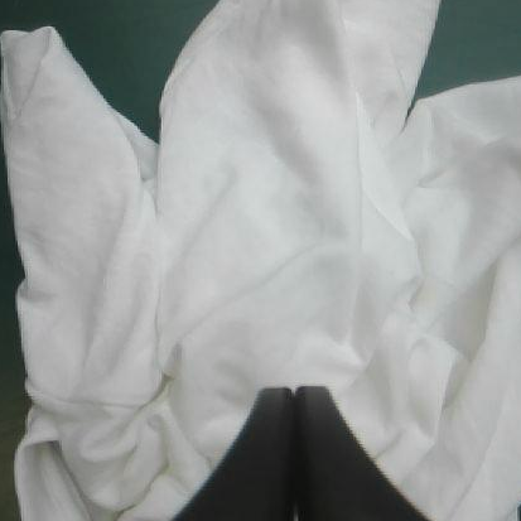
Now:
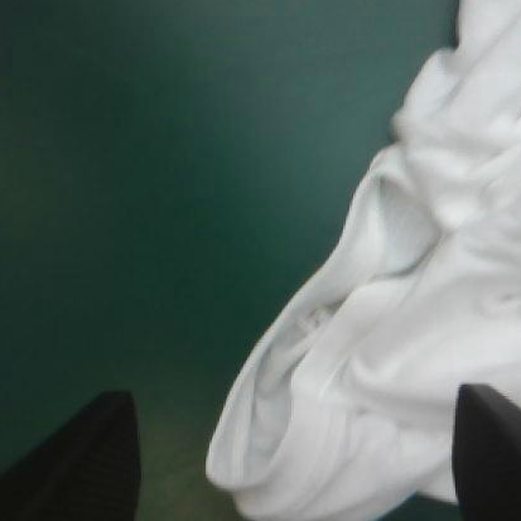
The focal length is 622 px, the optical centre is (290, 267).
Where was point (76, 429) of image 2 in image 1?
on the gripper
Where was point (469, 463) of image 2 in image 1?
on the gripper
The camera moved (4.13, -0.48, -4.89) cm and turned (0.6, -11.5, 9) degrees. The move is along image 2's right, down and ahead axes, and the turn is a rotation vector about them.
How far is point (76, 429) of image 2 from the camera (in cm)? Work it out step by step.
Same point in image 1: it moves with the camera, so can't triangulate
Estimated depth ≈ 9.9 cm
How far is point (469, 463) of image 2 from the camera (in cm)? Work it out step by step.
Same point in image 1: it moves with the camera, so can't triangulate
Estimated depth ≈ 10.9 cm
